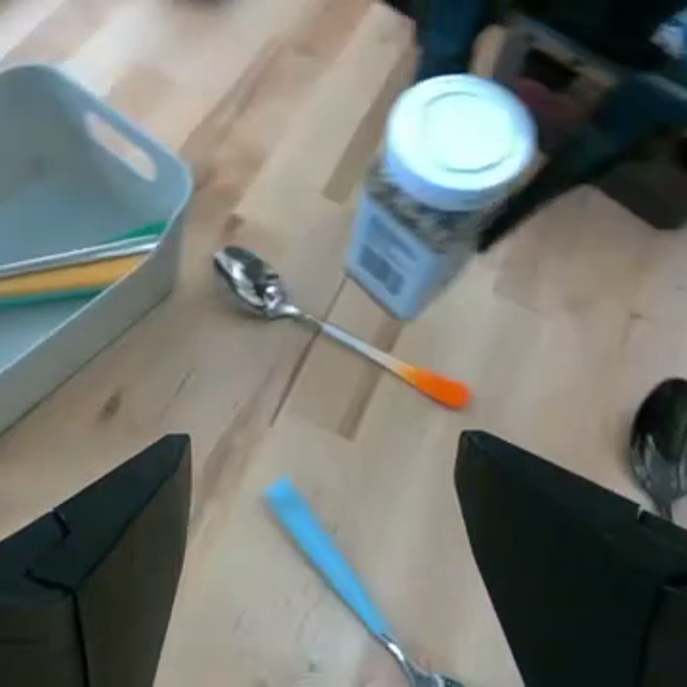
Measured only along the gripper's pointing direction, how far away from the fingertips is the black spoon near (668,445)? About 203 millimetres
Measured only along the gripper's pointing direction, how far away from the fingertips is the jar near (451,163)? About 105 millimetres
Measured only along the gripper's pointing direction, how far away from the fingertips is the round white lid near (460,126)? About 114 millimetres
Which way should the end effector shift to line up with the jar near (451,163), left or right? Right
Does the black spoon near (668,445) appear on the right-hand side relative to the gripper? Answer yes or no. Yes
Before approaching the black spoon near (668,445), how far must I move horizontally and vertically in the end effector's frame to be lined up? 209 millimetres right / 110 millimetres down
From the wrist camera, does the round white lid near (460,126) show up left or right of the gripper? Right
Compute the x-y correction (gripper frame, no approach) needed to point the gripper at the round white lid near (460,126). 51 millimetres right / 55 millimetres up
